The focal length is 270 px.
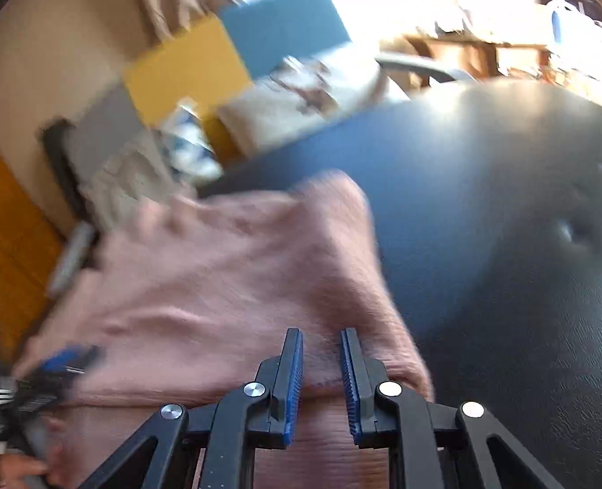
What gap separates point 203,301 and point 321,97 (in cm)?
67.0

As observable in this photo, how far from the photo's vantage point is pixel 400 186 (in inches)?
9.91

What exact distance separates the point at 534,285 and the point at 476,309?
0.044m

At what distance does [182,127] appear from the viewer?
729mm

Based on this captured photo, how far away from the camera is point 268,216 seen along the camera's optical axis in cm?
27.0

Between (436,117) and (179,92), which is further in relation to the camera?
(179,92)

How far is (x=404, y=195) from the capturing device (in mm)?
240

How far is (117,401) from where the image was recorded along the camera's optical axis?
0.139m

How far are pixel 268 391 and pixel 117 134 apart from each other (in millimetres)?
1037

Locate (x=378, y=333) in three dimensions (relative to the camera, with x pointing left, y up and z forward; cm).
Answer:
(-3.8, -4.4, 12.7)

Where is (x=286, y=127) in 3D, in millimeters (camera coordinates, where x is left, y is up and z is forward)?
(42, 316, 688)

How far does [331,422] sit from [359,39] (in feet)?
3.411

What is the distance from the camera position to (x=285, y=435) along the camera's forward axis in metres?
0.062

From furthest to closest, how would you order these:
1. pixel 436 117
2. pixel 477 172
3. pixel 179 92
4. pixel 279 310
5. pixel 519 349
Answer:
pixel 179 92
pixel 436 117
pixel 477 172
pixel 279 310
pixel 519 349

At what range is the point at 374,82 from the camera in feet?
2.247

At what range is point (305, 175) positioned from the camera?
1.161ft

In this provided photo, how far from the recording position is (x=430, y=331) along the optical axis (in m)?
0.139

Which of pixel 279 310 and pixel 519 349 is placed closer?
pixel 519 349

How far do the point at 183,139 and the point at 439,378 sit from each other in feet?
2.745

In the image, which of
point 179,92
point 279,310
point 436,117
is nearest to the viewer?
point 279,310

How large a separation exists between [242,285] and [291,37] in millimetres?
870

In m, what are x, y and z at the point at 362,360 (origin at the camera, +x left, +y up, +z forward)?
(-0.022, -0.042, 0.091)
